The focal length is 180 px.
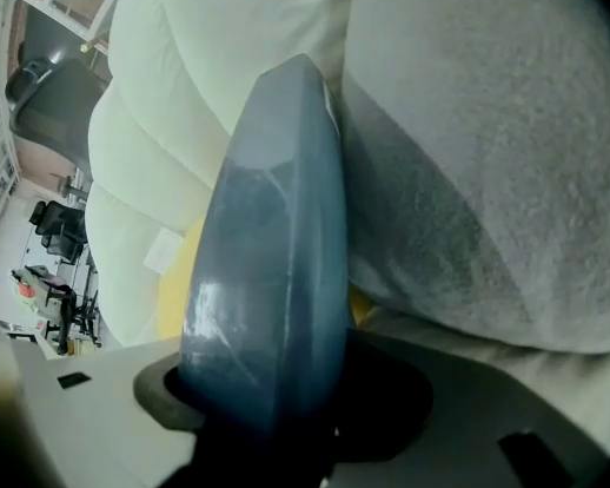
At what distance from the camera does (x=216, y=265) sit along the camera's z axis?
2.43 inches

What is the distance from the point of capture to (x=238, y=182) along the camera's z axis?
0.072m

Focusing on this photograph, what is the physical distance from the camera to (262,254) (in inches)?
2.50

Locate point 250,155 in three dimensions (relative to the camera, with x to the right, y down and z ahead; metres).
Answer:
(-0.025, -0.043, 0.077)

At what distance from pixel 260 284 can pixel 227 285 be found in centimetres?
1.3

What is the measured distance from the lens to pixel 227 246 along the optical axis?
2.51 inches

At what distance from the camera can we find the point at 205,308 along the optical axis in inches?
2.30

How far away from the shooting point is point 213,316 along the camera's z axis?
5.8 centimetres

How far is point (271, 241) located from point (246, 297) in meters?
0.023

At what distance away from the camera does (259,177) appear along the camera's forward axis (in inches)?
2.86

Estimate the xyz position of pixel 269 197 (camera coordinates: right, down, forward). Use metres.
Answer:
(-0.014, -0.019, 0.070)

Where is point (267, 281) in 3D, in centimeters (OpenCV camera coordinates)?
(-1.3, 1.3, 6.1)

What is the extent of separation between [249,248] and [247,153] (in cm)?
4.7

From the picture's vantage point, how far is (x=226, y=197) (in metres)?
0.069

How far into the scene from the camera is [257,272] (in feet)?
0.203

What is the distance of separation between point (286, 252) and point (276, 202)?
0.070 ft

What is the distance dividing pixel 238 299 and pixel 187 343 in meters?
0.029
